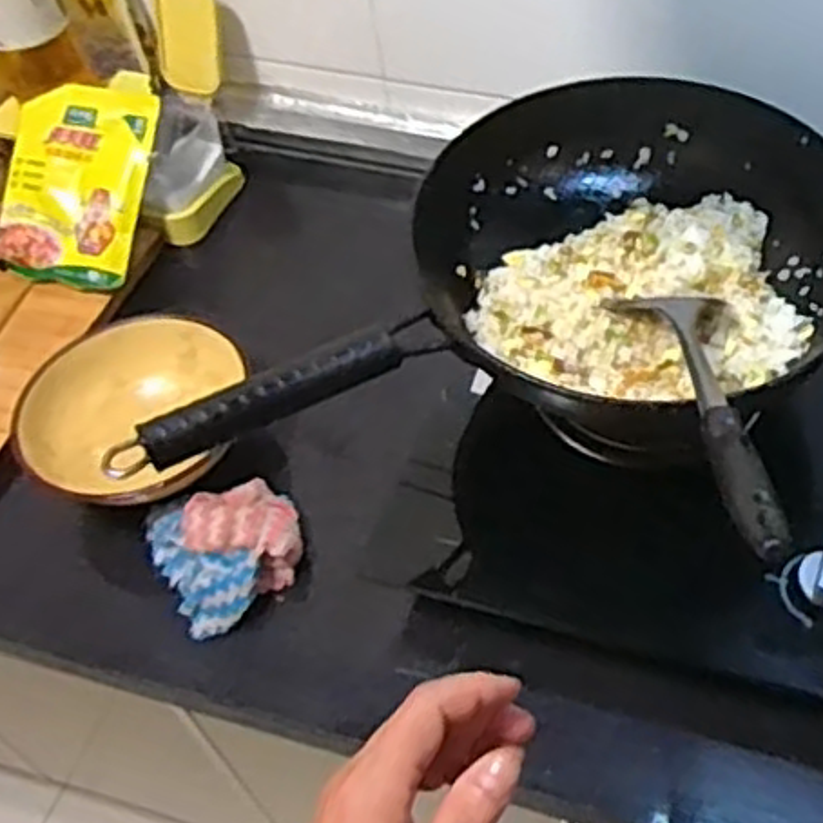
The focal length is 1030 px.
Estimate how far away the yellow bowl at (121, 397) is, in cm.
82.8
